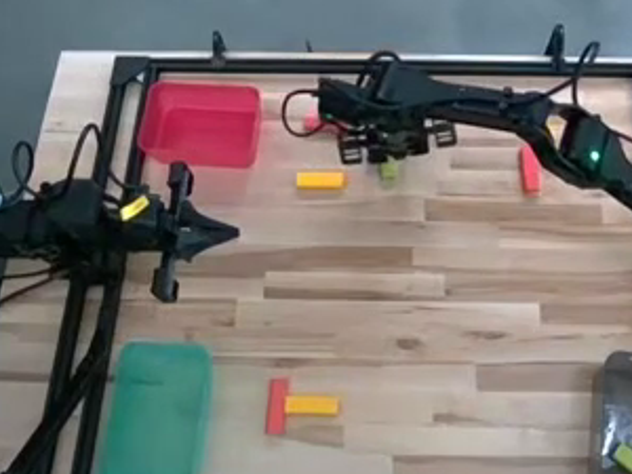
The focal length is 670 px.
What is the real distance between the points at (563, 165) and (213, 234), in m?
0.451
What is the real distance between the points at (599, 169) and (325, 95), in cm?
38.0
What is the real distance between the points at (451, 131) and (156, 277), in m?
0.473
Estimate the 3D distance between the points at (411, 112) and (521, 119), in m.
0.144
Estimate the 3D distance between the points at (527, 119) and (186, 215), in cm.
44.7
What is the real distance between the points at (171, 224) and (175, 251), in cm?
4.8
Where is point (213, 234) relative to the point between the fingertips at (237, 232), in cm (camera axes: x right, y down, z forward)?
-2.8, 0.2, -1.2
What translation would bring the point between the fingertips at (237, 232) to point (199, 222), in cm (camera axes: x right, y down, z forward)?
-4.7, -1.5, -1.0
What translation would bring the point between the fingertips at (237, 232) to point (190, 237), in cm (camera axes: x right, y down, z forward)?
-5.5, 0.4, -2.1
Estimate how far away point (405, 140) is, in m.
0.981
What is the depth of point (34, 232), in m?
0.850
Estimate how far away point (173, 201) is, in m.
0.884
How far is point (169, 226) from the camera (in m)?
0.868
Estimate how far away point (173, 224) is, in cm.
88.2
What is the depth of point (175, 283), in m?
0.881
